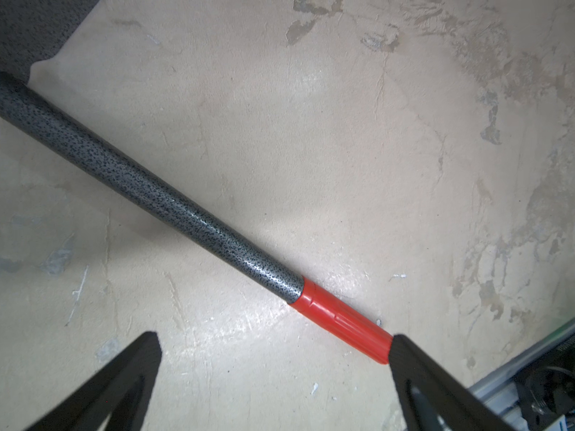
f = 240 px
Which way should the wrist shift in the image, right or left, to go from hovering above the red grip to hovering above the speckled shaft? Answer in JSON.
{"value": "left"}
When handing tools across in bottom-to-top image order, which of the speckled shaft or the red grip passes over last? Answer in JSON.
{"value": "the speckled shaft"}
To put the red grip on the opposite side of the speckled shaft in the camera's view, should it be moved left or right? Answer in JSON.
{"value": "left"}
